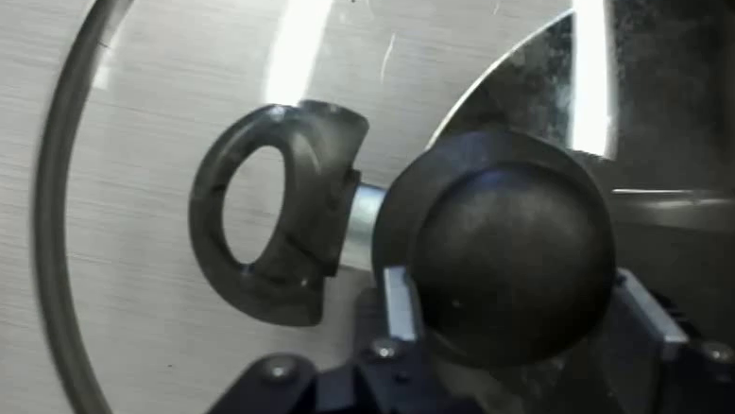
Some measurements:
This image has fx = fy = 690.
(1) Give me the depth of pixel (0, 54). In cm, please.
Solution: 36.0 cm.
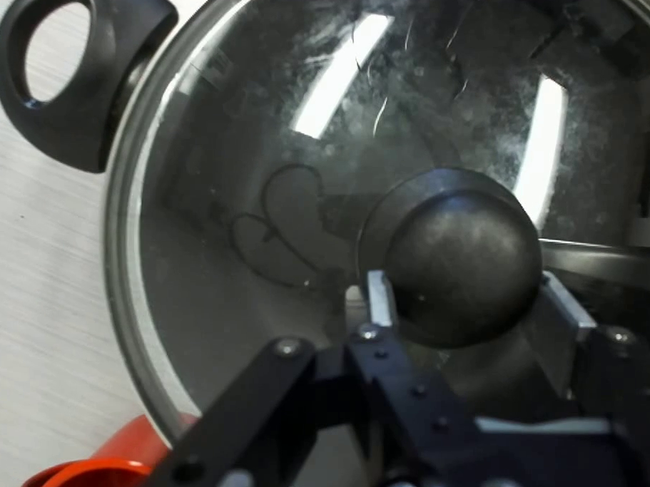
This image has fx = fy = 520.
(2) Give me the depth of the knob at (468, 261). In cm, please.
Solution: 14.8 cm.
